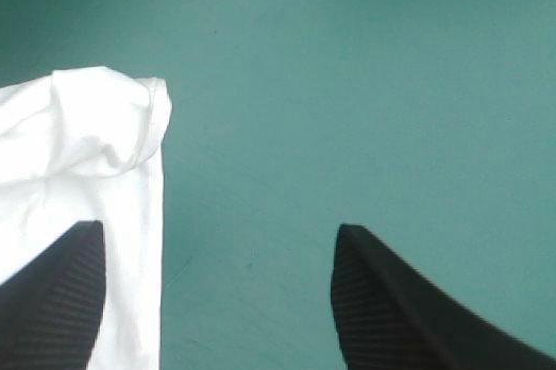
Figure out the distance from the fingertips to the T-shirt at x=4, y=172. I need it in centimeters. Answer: 20.3 centimetres.
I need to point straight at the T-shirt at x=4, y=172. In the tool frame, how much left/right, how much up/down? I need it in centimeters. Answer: Left 11.7 centimetres and down 5.5 centimetres.
